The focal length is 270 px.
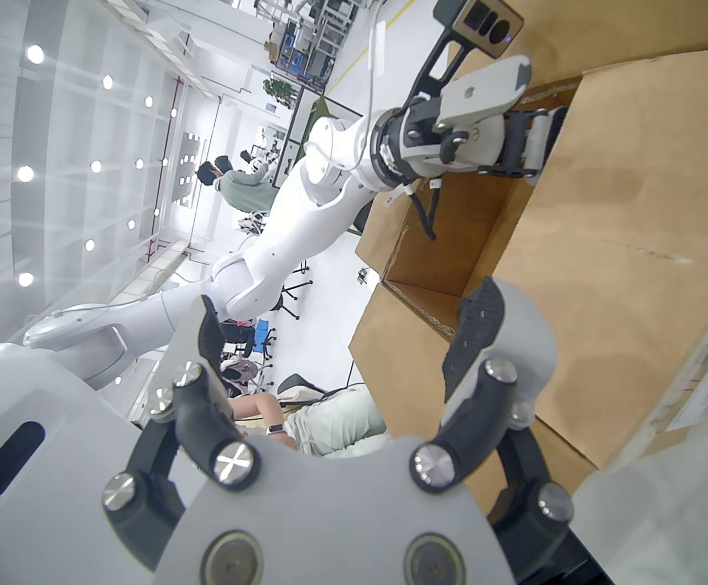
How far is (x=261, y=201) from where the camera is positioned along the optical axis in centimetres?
241.9

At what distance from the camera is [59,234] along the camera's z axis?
369.7 cm

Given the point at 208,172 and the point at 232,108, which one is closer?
the point at 208,172

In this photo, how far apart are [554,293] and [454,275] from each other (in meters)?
0.274

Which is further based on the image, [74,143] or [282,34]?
[282,34]

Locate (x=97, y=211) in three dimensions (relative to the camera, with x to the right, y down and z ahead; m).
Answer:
(-4.254, -1.187, 4.302)

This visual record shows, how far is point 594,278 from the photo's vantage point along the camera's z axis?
0.477ft

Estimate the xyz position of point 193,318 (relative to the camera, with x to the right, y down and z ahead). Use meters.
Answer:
(-0.059, 0.015, 0.101)

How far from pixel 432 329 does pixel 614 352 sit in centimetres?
15.1

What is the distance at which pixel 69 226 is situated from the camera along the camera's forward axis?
383.3 cm

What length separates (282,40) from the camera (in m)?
4.652

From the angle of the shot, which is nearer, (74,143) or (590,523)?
(590,523)

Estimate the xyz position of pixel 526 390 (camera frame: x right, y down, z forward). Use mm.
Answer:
(53, 32, 74)

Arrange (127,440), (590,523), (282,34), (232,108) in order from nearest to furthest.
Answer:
(590,523) → (127,440) → (282,34) → (232,108)

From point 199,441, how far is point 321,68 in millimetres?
6429

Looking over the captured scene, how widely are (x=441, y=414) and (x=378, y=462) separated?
0.671ft

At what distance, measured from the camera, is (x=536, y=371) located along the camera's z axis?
0.244 feet

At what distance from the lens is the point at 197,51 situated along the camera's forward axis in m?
5.082

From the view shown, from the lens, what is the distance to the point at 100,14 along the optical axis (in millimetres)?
3194

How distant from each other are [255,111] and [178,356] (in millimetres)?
7019

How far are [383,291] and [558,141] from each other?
254 mm

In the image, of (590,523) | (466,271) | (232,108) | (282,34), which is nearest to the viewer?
(590,523)

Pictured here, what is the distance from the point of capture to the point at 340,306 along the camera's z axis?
8.064 feet
